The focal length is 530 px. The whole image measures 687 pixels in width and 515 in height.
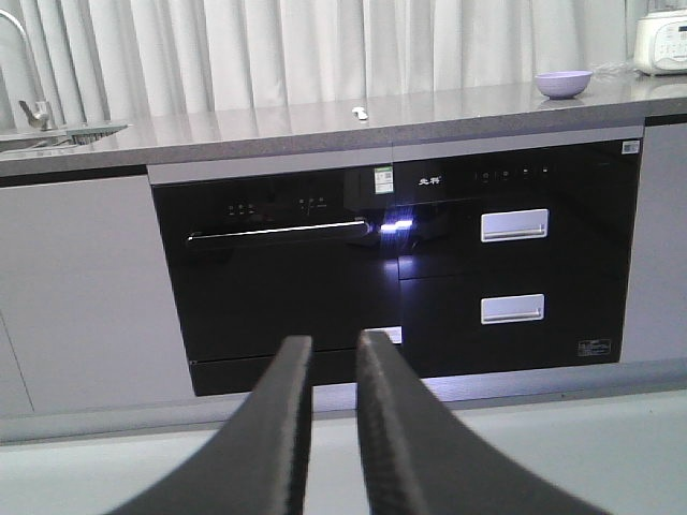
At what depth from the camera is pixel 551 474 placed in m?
1.27

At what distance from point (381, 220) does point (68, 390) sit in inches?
38.71

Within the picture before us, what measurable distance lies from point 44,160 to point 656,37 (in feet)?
5.52

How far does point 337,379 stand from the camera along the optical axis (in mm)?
1499

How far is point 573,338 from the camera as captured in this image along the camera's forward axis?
139.5 cm

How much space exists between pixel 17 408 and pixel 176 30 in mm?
1256

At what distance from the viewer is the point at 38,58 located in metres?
1.81

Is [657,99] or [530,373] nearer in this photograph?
[657,99]

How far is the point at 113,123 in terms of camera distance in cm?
178.8

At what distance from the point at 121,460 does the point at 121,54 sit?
1.29m

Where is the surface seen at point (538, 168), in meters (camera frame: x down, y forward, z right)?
(-0.160, 1.290, 0.499)

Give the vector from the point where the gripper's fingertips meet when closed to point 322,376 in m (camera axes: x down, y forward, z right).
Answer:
(0.365, 1.374, -0.023)

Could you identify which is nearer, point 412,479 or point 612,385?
point 412,479

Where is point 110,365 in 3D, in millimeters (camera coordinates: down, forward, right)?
(354, 1460, -598)

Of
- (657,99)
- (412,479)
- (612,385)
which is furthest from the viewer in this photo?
(612,385)

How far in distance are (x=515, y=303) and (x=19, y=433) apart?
1.44 m

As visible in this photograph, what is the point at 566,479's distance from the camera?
126.0 centimetres

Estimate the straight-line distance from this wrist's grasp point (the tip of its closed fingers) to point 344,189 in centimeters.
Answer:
119.0

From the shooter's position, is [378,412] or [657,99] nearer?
[378,412]

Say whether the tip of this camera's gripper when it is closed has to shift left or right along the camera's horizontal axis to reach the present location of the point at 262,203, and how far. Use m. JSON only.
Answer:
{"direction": "left", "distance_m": 0.168}

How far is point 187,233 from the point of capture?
133.0 centimetres

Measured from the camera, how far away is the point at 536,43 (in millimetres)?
1799

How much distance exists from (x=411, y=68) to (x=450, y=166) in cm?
64.8

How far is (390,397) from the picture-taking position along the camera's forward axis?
0.09 m

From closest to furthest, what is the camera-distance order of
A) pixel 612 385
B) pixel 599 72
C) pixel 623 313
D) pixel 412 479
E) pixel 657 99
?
1. pixel 412 479
2. pixel 657 99
3. pixel 623 313
4. pixel 612 385
5. pixel 599 72

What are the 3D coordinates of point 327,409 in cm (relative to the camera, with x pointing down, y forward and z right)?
(50.4, 154.6, -0.8)

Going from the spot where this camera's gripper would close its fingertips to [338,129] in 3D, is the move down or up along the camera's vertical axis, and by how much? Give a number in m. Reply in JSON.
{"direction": "up", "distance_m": 0.281}
